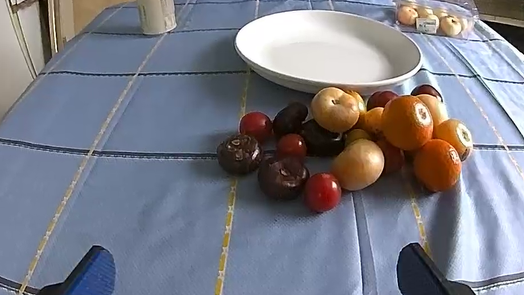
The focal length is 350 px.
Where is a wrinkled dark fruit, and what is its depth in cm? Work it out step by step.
Location: (238, 152)
Opposite edges: (217, 154), (262, 154)
Apparent size = 262 − 217 = 45 px
Physical size ≈ 4.0 cm
Distance from the camera = focal length × physical size ÷ apparent size = 350 × 4.0 ÷ 45 = 31.1 cm
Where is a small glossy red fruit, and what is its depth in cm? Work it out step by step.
Location: (324, 191)
Opposite edges: (304, 198), (340, 185)
Apparent size = √((340 − 304)² + (198 − 185)²) = 38 px
Physical size ≈ 3.0 cm
Distance from the camera = focal length × physical size ÷ apparent size = 350 × 3.0 ÷ 38 = 27.6 cm
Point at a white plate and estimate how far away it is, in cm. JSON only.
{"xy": [301, 49], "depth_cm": 50.6}
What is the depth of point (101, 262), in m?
0.100
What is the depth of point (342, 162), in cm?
27.9
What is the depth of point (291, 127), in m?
0.332
